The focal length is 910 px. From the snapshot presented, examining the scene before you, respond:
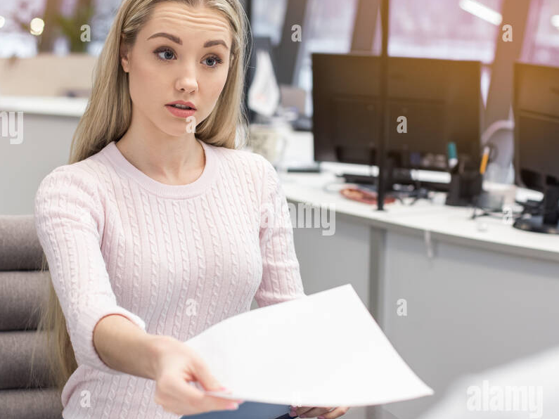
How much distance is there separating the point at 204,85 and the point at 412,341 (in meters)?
1.55

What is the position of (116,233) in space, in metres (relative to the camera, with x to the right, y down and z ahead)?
(-0.26, 0.04, 1.46)

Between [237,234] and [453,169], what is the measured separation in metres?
1.86

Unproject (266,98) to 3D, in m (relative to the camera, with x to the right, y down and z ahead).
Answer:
(-0.06, -0.54, 4.46)

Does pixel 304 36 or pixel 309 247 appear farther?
pixel 304 36

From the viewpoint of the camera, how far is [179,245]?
1503 mm

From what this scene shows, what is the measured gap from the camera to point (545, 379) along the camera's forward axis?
394 mm

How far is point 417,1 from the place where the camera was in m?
7.12

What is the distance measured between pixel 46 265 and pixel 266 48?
3.54m

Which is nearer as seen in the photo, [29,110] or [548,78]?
[548,78]

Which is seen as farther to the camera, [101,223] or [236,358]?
[101,223]

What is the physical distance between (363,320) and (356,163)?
2642 mm

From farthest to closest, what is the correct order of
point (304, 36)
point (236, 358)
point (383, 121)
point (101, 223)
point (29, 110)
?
point (304, 36), point (29, 110), point (383, 121), point (101, 223), point (236, 358)

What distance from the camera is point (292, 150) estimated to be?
471 cm

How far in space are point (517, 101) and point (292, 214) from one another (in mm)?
855

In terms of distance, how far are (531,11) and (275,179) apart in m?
4.83

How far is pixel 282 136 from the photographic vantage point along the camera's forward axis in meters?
4.06

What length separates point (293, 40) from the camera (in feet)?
27.5

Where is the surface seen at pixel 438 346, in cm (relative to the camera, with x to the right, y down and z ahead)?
(48, 42, 273)

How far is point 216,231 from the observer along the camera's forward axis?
60.7 inches

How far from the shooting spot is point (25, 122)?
18.0 feet

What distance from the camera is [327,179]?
3830 mm

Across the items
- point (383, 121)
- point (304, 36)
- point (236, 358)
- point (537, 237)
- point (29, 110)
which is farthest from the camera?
point (304, 36)
